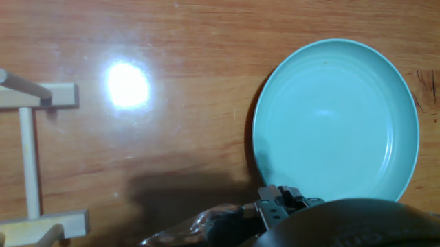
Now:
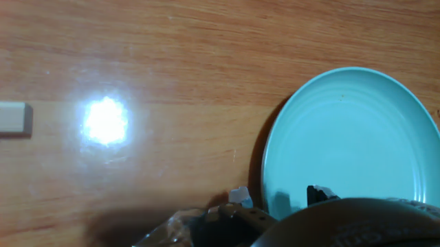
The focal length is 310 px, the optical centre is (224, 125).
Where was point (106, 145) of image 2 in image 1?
[134, 112]
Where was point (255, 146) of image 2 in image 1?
[250, 108]
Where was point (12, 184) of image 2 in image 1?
[69, 142]
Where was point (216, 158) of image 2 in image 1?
[218, 119]
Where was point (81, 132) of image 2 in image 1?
[114, 102]
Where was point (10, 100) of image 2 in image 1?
[61, 81]
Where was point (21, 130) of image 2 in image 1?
[73, 103]
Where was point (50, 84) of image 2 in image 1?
[89, 67]
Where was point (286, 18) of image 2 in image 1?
out of view
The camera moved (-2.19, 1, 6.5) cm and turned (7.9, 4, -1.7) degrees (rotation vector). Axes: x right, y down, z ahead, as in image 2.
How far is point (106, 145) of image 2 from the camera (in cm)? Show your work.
Same point in image 1: (134, 112)
Lens distortion: small
With the camera's turn undone = (134, 112) rotated by (-7.9, -4, 1.7) degrees = (109, 152)
Disparity in y = 152 - 145 = 7 px, too small to triangulate
Depth by eye ≈ 22.1 cm
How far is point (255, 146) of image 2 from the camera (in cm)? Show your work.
Same point in image 1: (250, 108)
Lens distortion: small
With the camera's turn undone = (250, 108) rotated by (-7.9, -4, 1.7) degrees = (228, 151)
Disparity in x = 228 - 255 = -27 px
Pixels from centre = 228 - 224 = 4 px
Depth = (focal length * move right - pixels from centre * move ahead) / disparity = (310 * (-2.19) - 4 * 6.5) / (-27) = (-678.9 - 26) / (-27) = -704.9 / (-27) = 26.1 cm
